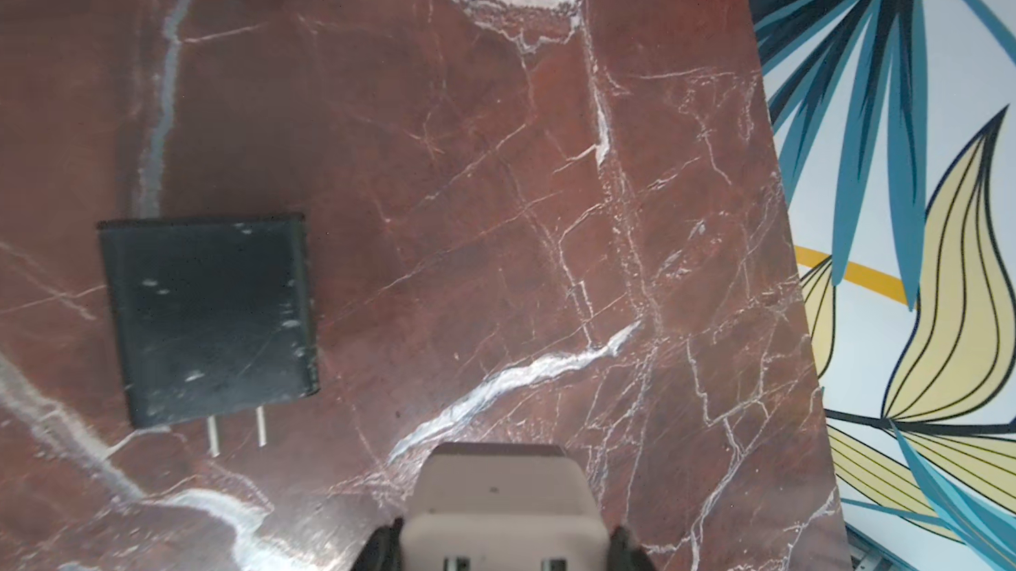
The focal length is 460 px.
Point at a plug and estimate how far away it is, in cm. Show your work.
Position in the image: (503, 534)
Edge pixels: (400, 552), (605, 555)
Size in pixels = √((605 − 400)² + (555 − 552)²) = 205 px
Real size ≈ 3.8 cm
Distance from the camera = focal length × real size ÷ size in pixels = 460 × 3.8 ÷ 205 = 8.5 cm
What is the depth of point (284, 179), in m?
0.152
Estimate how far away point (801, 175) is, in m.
0.316
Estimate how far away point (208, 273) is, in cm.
12.1
